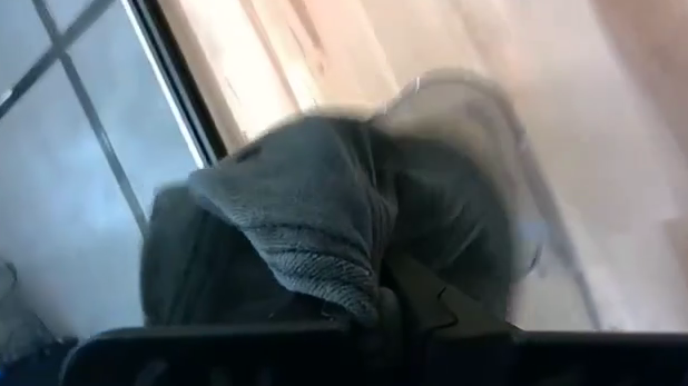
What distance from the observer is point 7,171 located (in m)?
2.110

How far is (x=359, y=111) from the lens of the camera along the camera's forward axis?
0.309m

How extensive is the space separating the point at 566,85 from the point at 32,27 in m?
2.383

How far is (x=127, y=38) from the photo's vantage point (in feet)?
5.000

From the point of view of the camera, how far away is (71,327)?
2204 mm

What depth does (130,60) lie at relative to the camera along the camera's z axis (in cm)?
154.4

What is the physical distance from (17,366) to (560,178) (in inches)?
113.16

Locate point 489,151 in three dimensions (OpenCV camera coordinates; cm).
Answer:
(10.9, -3.1, 27.1)

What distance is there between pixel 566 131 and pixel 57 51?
222.6 cm

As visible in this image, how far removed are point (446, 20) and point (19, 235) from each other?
9.467ft

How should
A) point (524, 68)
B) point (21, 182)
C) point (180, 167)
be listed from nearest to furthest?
point (524, 68), point (180, 167), point (21, 182)

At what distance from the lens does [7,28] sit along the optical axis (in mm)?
1837

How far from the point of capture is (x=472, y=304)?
0.066 m

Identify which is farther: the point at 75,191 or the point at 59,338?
the point at 59,338

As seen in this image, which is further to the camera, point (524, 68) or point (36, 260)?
point (36, 260)

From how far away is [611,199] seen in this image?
9.76 inches

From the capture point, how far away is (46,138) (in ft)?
6.242

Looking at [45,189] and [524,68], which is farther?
[45,189]

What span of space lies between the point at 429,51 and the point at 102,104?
1865mm

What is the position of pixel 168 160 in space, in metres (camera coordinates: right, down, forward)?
(-0.776, -0.143, 1.586)

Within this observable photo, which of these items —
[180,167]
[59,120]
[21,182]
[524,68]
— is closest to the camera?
[524,68]

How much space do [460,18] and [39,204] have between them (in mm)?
2581

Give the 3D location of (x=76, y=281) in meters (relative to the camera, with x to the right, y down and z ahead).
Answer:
(-1.566, 0.521, 2.076)
